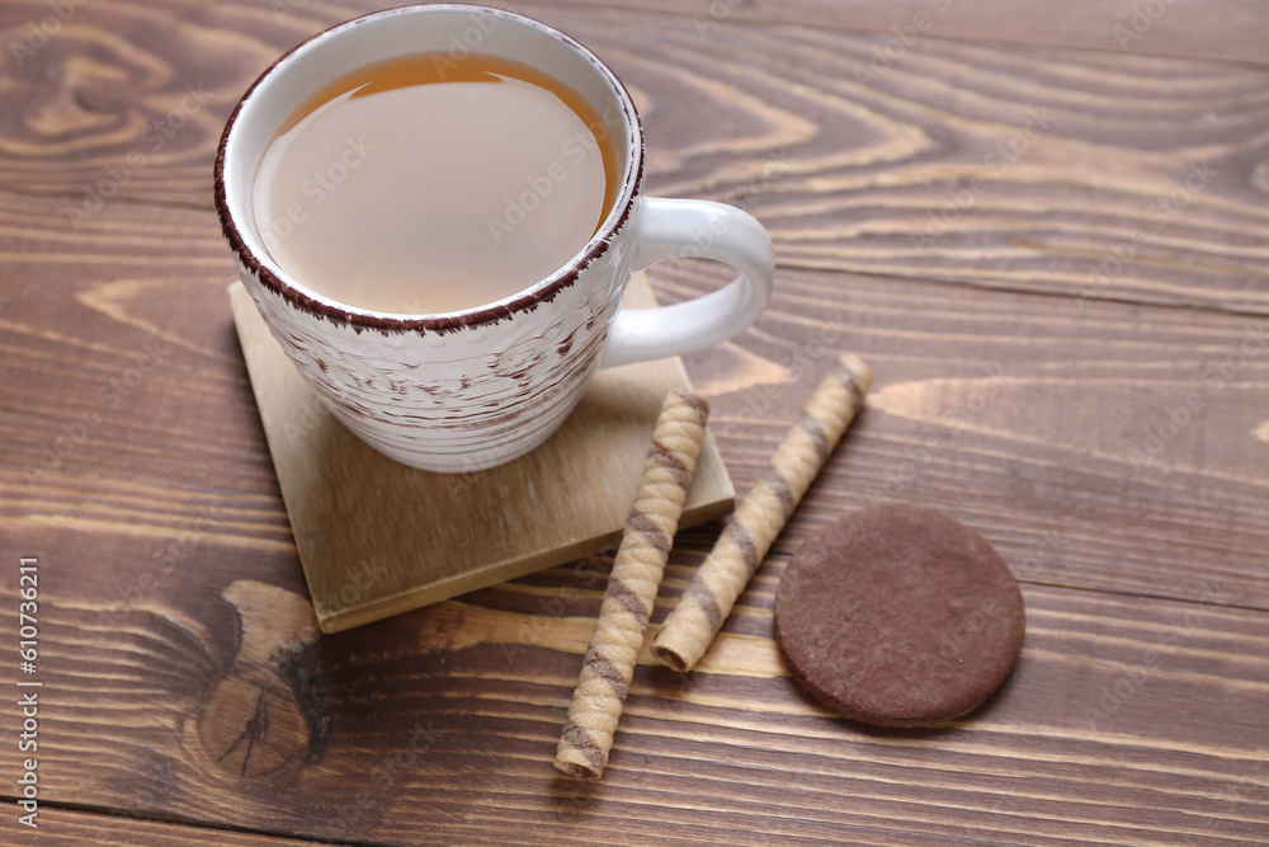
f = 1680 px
Taking depth into account, the striped wafer roll @ (631, 586) and the wooden coaster @ (461, 514) are 0.045 m apart.
Measured from the camera, the striped wafer roll @ (631, 586) is 0.393 m away.
The distance between the lens and the mug handle is 0.400 m.
In this image, the depth of the wooden coaster @ (461, 514) is roughly 0.403 m.
The camera is separated from the spot at pixel (1232, 178) by 0.467 m.
